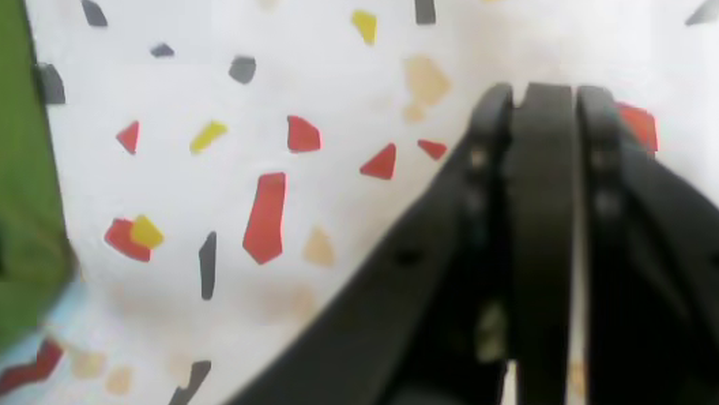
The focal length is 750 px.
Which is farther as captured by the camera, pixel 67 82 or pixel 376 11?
pixel 67 82

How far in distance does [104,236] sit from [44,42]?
1.90 inches

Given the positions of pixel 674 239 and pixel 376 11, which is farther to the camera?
pixel 376 11

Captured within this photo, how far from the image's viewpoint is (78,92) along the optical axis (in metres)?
0.20

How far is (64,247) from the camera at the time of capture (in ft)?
0.67

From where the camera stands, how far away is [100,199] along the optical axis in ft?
0.66

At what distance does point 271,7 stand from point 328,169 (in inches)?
1.56

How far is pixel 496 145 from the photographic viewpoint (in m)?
0.10

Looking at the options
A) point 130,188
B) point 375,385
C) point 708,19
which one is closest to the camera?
point 375,385

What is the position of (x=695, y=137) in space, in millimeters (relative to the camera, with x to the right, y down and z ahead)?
(72, -14, 150)

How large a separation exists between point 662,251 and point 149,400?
0.488ft

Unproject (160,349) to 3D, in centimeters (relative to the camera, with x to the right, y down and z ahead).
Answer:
(-4.5, 3.5, 19.7)

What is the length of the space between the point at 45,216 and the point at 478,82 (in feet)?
0.36

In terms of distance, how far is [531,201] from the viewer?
0.09 m

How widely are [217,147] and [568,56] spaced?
3.35 inches

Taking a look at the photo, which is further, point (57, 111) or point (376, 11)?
point (57, 111)

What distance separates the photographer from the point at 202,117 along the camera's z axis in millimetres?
191

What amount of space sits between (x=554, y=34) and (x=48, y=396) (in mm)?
151

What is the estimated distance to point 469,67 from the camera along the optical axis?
16.8cm

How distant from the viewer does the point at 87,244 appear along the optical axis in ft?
0.67

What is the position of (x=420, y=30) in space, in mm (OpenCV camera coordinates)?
(14, -39, 171)

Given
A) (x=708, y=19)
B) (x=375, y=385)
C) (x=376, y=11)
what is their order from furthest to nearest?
(x=376, y=11) → (x=708, y=19) → (x=375, y=385)

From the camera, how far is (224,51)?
188mm
